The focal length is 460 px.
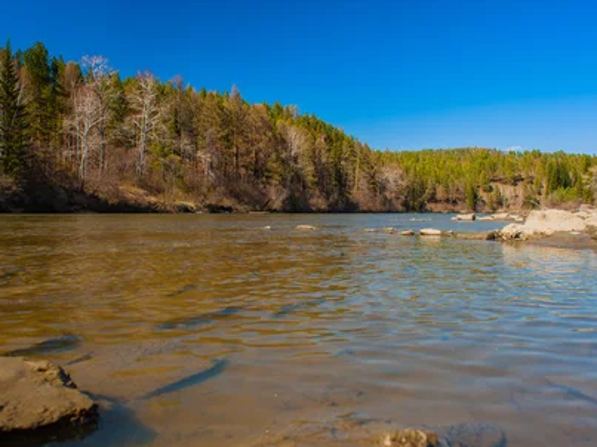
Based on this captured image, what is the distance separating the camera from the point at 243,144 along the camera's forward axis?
73099 mm

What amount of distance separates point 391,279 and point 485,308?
2837 mm

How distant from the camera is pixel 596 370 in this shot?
401 centimetres

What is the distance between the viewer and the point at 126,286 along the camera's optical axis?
7.70 meters

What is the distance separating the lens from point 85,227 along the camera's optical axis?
22834mm

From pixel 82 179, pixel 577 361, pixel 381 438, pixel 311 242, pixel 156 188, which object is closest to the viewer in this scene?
pixel 381 438

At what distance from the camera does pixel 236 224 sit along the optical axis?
101 ft

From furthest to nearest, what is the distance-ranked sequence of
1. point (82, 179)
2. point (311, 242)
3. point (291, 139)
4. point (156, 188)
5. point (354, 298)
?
point (291, 139) → point (156, 188) → point (82, 179) → point (311, 242) → point (354, 298)

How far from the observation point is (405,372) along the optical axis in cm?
391

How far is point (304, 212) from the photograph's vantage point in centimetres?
7321

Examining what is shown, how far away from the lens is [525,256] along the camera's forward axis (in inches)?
537

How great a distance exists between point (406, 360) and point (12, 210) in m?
40.6

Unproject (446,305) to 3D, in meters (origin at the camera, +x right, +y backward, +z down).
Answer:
(2.12, -6.72, 1.17)

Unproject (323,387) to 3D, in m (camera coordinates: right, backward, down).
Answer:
(0.19, -3.55, 1.24)

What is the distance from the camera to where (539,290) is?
8017 millimetres

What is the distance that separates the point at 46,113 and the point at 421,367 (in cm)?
6663

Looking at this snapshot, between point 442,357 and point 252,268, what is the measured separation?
6482mm

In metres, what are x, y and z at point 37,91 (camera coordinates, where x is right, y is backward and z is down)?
(-35.55, -61.19, -18.09)

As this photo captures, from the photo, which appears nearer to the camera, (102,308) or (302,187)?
(102,308)

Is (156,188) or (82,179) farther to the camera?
(156,188)

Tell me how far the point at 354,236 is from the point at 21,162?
112 ft

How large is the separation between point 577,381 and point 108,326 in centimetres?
463

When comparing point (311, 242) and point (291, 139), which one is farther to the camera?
point (291, 139)
